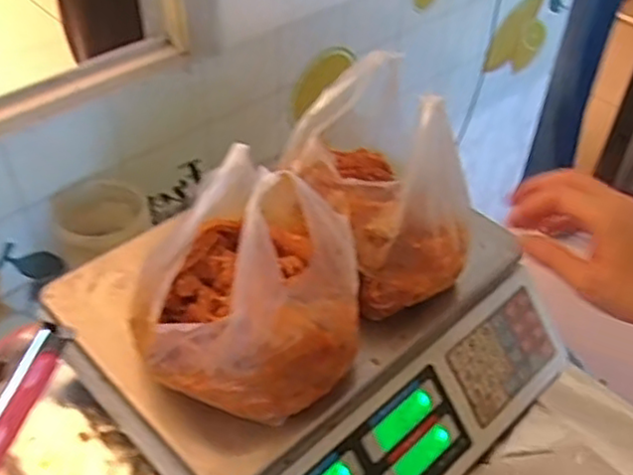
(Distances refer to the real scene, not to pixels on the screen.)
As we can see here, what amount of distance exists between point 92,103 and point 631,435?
1.801ft

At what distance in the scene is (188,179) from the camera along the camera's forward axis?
76.5cm

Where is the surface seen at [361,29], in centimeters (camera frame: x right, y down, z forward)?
(5.3, -24.8, 82.3)

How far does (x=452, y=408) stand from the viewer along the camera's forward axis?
0.536 metres

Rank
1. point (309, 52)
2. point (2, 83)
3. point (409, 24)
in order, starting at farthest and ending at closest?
point (2, 83), point (409, 24), point (309, 52)

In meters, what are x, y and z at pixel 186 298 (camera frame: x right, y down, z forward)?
(-0.089, 0.042, 0.479)

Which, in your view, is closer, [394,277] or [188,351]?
[188,351]

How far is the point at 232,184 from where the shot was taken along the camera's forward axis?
17.09 inches

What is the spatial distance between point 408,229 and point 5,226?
0.372 m

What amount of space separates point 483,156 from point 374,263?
818mm

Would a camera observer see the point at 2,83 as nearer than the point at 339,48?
No

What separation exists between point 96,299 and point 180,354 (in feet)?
0.398

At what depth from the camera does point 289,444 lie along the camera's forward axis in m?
0.460

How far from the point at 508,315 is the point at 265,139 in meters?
0.372

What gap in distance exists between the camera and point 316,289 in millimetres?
443

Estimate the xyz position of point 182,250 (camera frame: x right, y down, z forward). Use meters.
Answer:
(-0.085, 0.009, 0.447)

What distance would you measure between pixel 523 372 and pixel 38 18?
2.251m

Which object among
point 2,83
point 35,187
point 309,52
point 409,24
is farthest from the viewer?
point 2,83

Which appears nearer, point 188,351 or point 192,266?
point 188,351

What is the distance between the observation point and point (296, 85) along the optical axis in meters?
0.809

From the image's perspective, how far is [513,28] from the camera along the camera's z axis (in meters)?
1.071

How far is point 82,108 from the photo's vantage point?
0.624 metres

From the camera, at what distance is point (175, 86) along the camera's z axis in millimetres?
680
